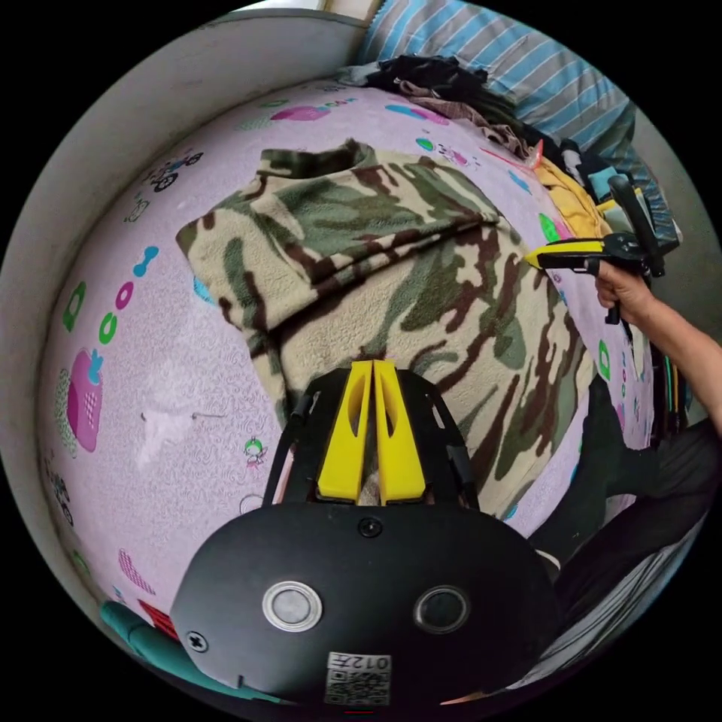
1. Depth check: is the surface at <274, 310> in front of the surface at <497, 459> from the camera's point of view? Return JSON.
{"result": true}
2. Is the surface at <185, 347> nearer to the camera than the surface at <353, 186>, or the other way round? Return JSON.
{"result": "surface at <185, 347>"}
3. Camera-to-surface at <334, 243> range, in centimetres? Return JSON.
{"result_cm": 19.5}
